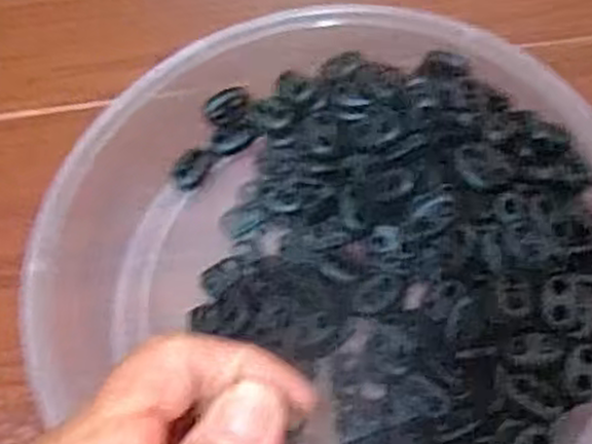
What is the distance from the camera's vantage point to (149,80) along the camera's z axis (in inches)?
13.06

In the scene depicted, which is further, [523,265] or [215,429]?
[523,265]

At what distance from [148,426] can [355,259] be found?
13.8 cm

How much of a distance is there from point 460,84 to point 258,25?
3.47 inches

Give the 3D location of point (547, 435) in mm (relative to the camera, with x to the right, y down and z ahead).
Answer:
(88, 74, 260)

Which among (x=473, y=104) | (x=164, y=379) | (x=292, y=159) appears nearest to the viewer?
(x=164, y=379)

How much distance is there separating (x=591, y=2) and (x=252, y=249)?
8.32 inches

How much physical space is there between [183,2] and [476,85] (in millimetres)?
175

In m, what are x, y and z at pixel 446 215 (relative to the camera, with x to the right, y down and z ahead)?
(0.058, -0.003, 0.297)

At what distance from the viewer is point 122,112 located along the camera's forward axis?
329mm

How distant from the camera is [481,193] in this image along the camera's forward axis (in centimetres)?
29.4

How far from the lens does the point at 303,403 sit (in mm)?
223

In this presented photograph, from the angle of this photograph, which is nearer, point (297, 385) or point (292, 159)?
point (297, 385)

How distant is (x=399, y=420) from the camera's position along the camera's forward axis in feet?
0.935

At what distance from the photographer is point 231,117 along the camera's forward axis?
0.361 meters

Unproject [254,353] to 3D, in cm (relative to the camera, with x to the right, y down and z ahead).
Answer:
(-1.2, 3.8, 22.6)

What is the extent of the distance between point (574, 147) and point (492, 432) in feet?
0.390

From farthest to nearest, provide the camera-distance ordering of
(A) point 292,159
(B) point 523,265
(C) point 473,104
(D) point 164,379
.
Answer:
(A) point 292,159 > (C) point 473,104 > (B) point 523,265 > (D) point 164,379

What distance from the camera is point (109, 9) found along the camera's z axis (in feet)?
1.330

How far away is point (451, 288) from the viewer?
294mm

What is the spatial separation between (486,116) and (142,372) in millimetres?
170

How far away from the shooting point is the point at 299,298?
0.315 meters
